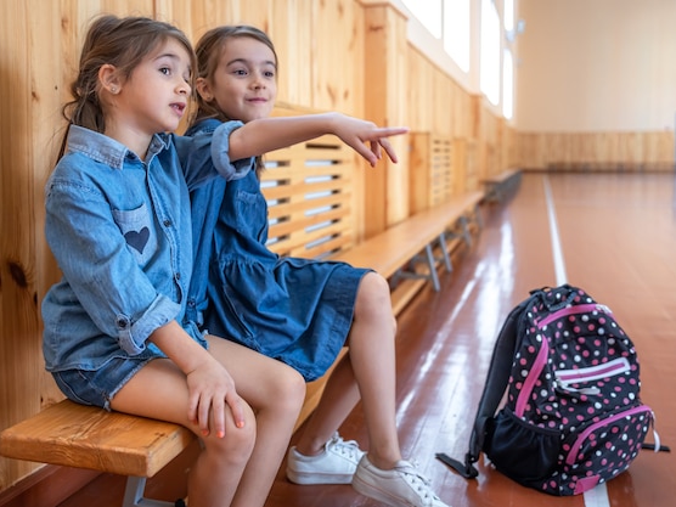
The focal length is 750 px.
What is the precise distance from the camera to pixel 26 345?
6.04 ft

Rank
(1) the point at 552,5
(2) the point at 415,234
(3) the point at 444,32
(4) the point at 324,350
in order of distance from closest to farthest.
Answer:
(4) the point at 324,350 < (2) the point at 415,234 < (3) the point at 444,32 < (1) the point at 552,5

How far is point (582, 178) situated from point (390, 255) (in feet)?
55.5

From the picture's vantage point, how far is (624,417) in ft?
6.74

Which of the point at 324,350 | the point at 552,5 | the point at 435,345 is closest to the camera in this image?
the point at 324,350

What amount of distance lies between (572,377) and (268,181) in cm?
146

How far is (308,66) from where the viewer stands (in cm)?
374

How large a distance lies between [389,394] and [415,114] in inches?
203

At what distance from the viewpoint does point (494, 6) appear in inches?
584

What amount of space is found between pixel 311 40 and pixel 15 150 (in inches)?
89.3

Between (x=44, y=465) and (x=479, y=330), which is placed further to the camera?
(x=479, y=330)

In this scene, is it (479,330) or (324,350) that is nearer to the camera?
(324,350)

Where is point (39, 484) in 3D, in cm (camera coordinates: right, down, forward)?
(-75, 58, 189)

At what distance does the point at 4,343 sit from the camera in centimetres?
177

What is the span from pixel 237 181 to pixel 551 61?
22.1 meters

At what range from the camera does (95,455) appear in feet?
4.19

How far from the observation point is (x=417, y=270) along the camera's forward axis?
5532 mm

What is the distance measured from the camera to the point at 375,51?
4836 millimetres

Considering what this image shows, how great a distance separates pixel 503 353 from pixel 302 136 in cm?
102

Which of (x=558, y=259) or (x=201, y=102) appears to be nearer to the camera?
(x=201, y=102)

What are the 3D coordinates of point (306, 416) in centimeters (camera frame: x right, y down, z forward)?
(-10, 55, 251)

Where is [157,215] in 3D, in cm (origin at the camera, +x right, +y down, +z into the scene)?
(-37, -8, 155)

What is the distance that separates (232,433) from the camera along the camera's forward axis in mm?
1356
